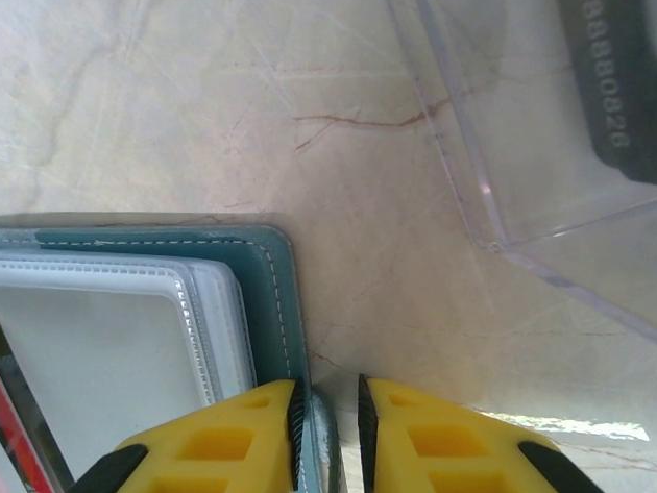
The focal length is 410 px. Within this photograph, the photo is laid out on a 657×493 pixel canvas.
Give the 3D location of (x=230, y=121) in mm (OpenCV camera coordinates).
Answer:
(-18, -23, 73)

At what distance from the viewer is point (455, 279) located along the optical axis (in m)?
0.08

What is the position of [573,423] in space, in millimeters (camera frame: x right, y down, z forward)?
(51, 37, 85)

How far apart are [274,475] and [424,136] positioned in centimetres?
5.8

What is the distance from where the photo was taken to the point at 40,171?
0.285 ft

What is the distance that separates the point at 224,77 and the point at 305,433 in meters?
0.08

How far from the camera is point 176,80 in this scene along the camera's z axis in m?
0.07

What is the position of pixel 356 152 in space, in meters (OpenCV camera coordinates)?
(0.005, -0.016, 0.071)

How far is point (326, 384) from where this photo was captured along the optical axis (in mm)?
95

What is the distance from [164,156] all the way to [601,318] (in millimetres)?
87

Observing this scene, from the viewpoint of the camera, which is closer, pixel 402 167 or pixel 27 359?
pixel 402 167

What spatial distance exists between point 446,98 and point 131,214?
0.07 m

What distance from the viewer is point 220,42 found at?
2.68 inches

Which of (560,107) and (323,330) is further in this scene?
(323,330)

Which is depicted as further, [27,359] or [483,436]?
[27,359]

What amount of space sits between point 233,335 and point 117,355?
33mm

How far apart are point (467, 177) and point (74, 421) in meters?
0.11

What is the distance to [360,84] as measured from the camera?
0.217 feet

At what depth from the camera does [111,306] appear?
0.09 metres

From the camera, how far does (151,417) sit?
0.10 metres

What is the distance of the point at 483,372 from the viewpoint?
0.277 feet
